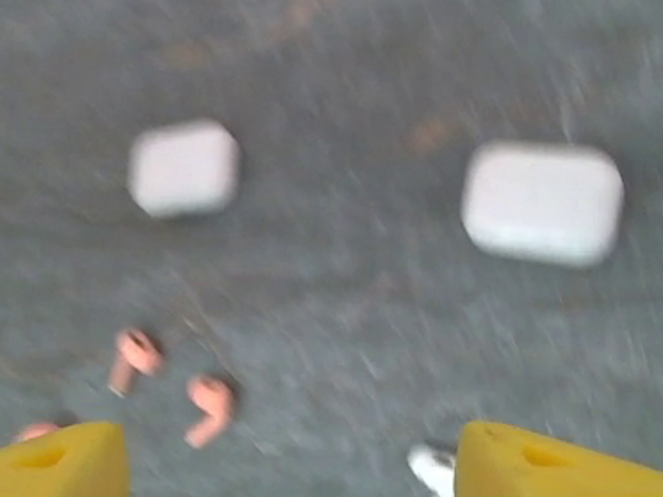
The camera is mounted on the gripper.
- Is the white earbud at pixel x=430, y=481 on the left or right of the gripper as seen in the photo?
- Right
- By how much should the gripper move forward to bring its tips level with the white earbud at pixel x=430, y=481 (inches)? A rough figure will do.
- 5 inches
